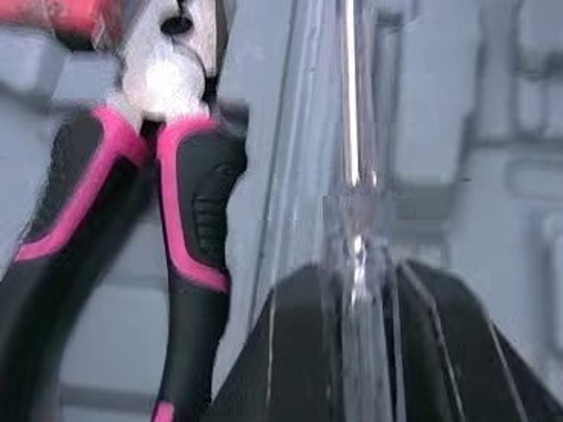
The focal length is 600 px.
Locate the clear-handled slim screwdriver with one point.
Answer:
(348, 107)

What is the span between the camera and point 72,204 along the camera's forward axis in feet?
0.469

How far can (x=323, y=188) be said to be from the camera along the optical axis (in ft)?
0.447

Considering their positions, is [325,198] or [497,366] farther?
[325,198]

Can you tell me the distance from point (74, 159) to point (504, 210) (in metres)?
0.106

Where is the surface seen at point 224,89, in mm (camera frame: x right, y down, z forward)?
(-14, -30, 151)

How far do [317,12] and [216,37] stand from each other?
26mm

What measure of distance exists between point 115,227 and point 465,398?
0.113 meters

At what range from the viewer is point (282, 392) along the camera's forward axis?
0.199 feet

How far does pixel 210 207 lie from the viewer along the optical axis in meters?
0.141

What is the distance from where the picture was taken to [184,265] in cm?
13.6

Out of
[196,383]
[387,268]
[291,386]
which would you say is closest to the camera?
[291,386]

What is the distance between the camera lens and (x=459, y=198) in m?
0.151

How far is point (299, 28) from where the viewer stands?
152 millimetres

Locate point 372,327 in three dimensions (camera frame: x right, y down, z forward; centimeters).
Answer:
(1.3, 1.7, 8.7)

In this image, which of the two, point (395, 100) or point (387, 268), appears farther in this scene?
point (395, 100)

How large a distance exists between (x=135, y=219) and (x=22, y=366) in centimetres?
4.4

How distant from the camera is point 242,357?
0.228 feet
